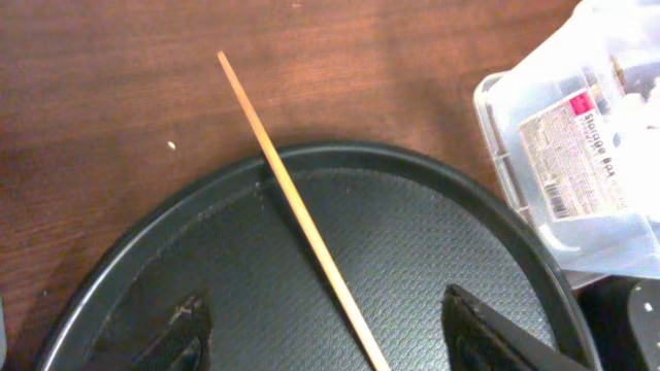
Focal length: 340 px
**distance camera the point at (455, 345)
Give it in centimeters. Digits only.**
8.7

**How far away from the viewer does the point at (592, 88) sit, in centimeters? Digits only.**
20.1

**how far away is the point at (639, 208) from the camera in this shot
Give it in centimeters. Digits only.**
19.3

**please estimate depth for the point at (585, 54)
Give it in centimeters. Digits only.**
20.1

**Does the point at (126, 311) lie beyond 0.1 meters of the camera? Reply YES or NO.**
YES

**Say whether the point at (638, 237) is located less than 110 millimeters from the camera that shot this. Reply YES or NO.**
NO

